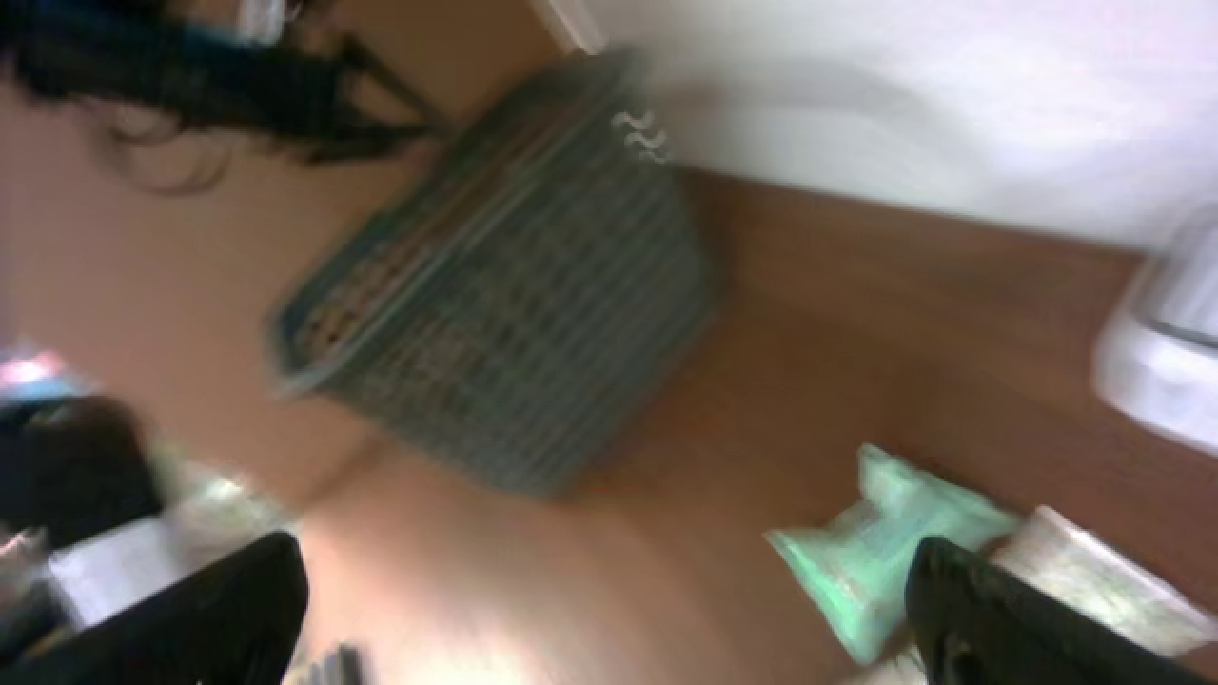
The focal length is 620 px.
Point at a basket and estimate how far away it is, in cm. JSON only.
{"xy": [491, 324], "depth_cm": 49.2}
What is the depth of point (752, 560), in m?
0.47
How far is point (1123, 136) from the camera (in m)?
0.42
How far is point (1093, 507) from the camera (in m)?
0.37
